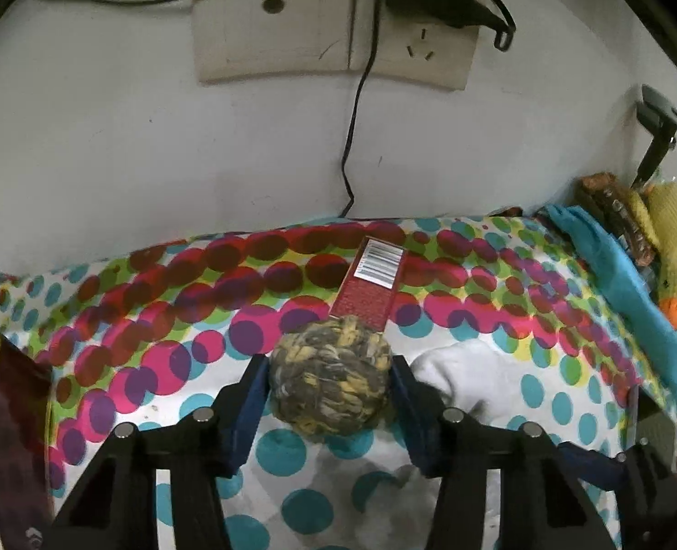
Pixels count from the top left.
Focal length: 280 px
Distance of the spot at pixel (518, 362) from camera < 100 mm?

no

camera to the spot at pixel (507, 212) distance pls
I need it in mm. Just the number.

262

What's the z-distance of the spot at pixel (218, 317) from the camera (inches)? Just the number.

6.1

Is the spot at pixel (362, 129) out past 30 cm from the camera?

no

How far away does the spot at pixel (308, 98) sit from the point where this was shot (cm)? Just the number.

14.4

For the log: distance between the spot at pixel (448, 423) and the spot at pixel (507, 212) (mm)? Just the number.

270

